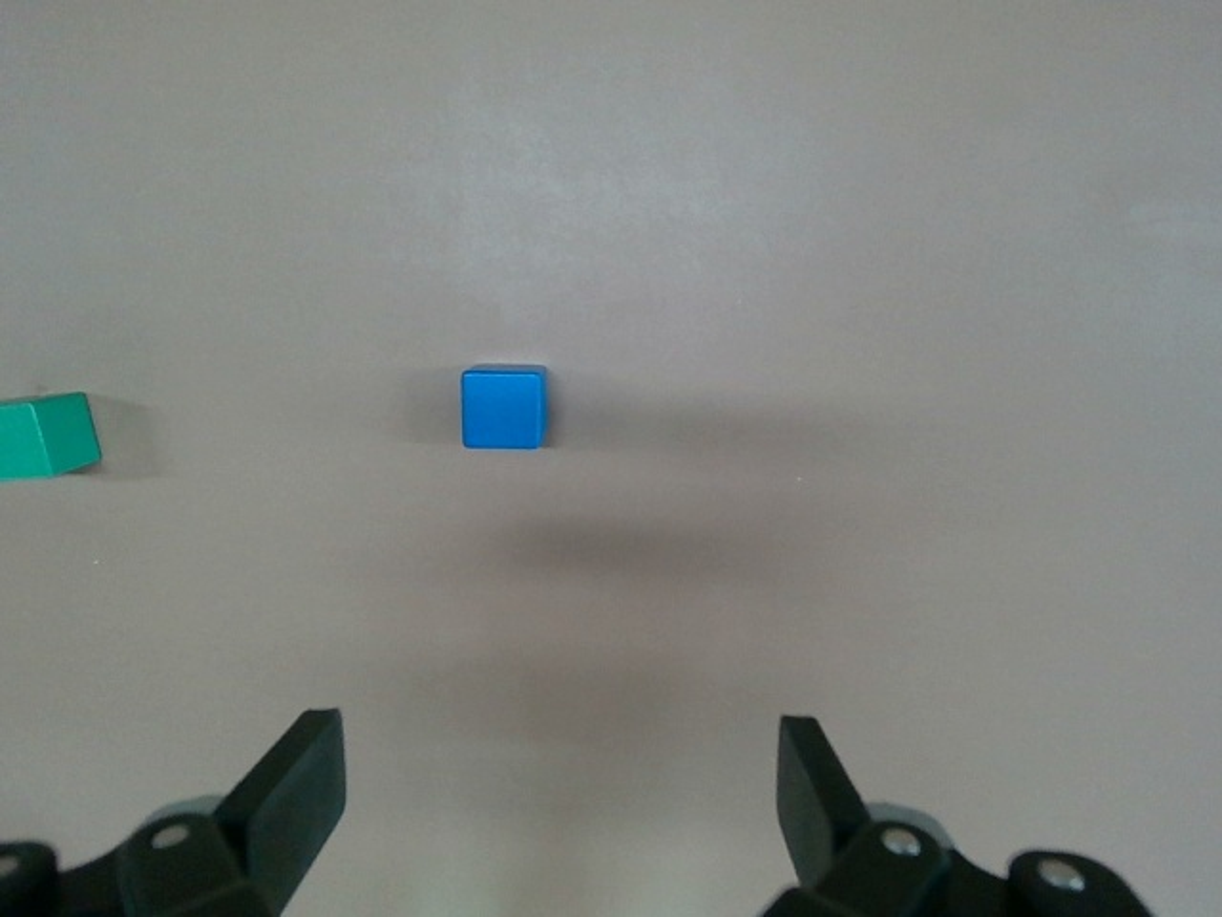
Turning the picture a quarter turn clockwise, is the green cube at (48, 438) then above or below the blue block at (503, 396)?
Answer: above
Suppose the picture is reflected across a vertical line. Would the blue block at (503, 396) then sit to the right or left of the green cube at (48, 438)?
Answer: left
